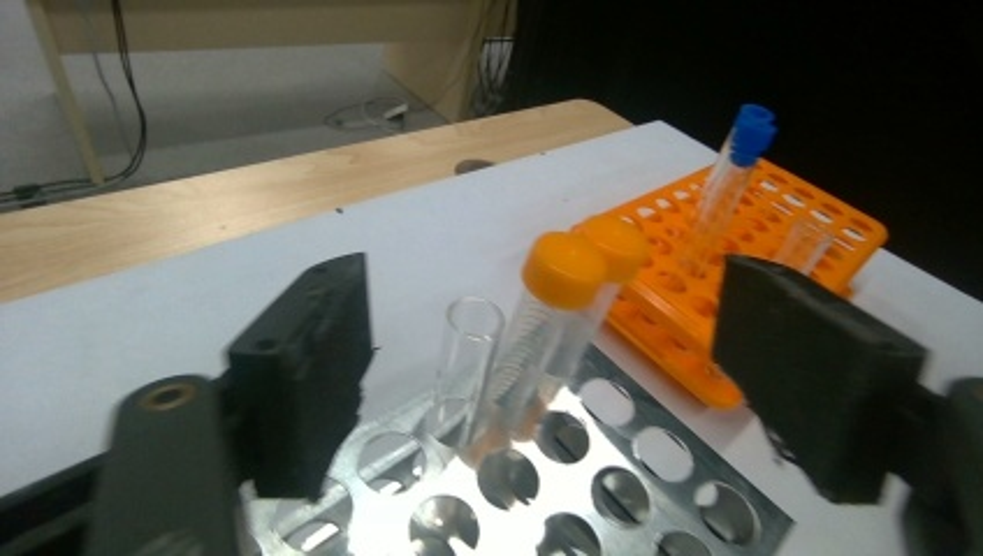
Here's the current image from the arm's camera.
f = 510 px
> Sweeping sideways from the photo's centre, which direction gets you to the edge without ever passing the orange rack at [664, 311], right or left?
a. left
b. right
a.
> Suppose the orange rack at [664, 311] gets bumped leftward in the photo. Does that move it toward the centre?
a. no
b. yes
b.
